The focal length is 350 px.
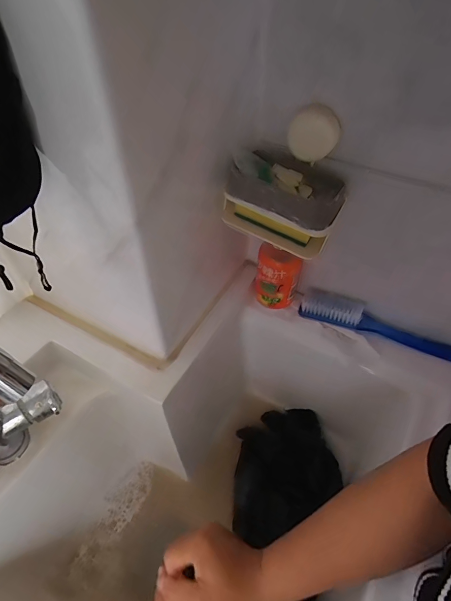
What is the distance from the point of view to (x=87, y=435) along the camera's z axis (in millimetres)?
497

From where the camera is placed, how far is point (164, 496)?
54.0 centimetres

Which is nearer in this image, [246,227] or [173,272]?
[246,227]

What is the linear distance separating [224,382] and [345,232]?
1.070ft

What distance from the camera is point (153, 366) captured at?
1.524 feet

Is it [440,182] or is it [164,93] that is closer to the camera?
[164,93]

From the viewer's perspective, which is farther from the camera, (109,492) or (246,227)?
(109,492)

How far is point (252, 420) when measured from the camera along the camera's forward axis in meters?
0.64

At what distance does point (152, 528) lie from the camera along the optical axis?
1.686 feet

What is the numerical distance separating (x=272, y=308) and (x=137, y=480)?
34.4cm

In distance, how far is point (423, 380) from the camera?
477 millimetres

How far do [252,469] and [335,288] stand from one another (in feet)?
1.02

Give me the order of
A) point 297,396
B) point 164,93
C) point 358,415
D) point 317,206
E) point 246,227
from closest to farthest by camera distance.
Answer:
point 164,93 → point 317,206 → point 246,227 → point 358,415 → point 297,396

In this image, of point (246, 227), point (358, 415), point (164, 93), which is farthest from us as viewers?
point (358, 415)

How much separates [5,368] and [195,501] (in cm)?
43.1

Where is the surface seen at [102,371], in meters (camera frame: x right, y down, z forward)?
(-0.162, 0.094, 0.465)

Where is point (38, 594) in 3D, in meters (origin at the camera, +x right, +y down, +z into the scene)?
(-0.242, 0.381, 0.456)

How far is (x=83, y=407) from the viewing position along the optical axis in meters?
0.48

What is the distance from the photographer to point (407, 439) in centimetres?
47.5

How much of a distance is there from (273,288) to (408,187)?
0.709ft

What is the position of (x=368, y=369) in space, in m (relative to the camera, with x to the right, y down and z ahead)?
(0.200, 0.096, 0.494)

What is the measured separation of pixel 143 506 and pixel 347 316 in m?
0.41

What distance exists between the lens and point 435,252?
43.0 centimetres
